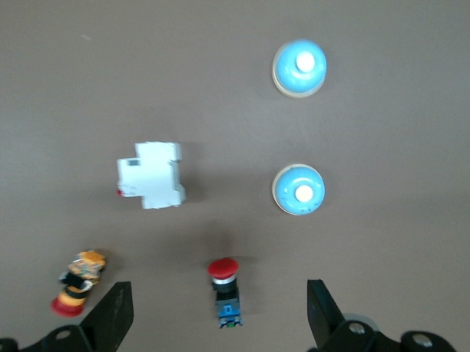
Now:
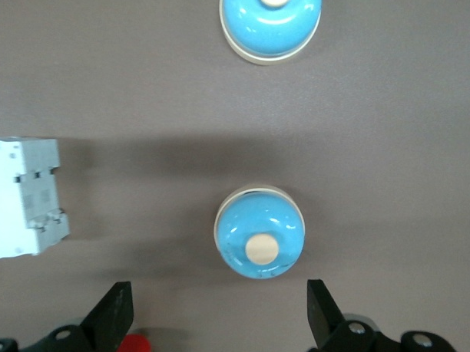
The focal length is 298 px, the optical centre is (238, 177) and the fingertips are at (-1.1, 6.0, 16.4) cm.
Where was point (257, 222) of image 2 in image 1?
[299, 180]
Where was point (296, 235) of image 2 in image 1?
[321, 188]
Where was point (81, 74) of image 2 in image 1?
[194, 106]
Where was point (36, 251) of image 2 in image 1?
[178, 203]
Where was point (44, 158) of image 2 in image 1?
[177, 153]
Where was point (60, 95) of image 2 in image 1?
[183, 118]
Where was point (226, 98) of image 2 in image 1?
[276, 116]
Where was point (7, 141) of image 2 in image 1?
[165, 142]
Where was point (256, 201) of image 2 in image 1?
[298, 170]
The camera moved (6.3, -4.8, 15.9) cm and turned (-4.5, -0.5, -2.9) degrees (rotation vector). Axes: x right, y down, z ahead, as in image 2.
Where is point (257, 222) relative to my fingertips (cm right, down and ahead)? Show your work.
Match in image 1: (299, 180)
Lens distortion: small
Without the rotation = (299, 180) rotated by (4.5, 0.5, 2.9) degrees = (302, 160)
Disparity in y = 160 − 222 = -62 px
Pixels from centre = 160 − 177 = -17 px
Depth = (focal length × move down − pixels from centre × move ahead) / disparity = (298 × (-4.8) − (-17) × 15.9) / (-62) = (-1430.4 − (-270.3)) / (-62) = -1160.1 / (-62) = 18.7 cm
Right of the camera = (x − centre x) × depth / focal length = (257 − 238) × 18.7 / 298 = 1.2 cm
Down from the camera = (y − centre y) × depth / focal length = (222 − 177) × 18.7 / 298 = 2.8 cm
From the fingertips = (right, down, depth) − fingertips = (1.2, 2.8, 18.7) − (-1.1, 6.0, 16.4) = (2.3, -3.2, 2.3) cm
Between the fingers? no
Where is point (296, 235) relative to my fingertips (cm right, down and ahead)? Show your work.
Match in image 1: (321, 188)
Lens distortion: small
Without the rotation = (321, 188) rotated by (4.5, 0.5, 2.9) degrees = (324, 169)
Disparity in y = 169 − 235 = -66 px
Pixels from centre = 169 − 177 = -8 px
Depth = (focal length × move down − pixels from centre × move ahead) / disparity = (298 × (-4.8) − (-8) × 15.9) / (-66) = (-1430.4 − (-127.2)) / (-66) = -1303.2 / (-66) = 19.7 cm
Right of the camera = (x − centre x) × depth / focal length = (296 − 238) × 19.7 / 298 = 3.8 cm
Down from the camera = (y − centre y) × depth / focal length = (235 − 177) × 19.7 / 298 = 3.8 cm
From the fingertips = (right, down, depth) − fingertips = (3.8, 3.8, 19.7) − (-1.1, 6.0, 16.4) = (4.9, -2.2, 3.3) cm
Between the fingers? no
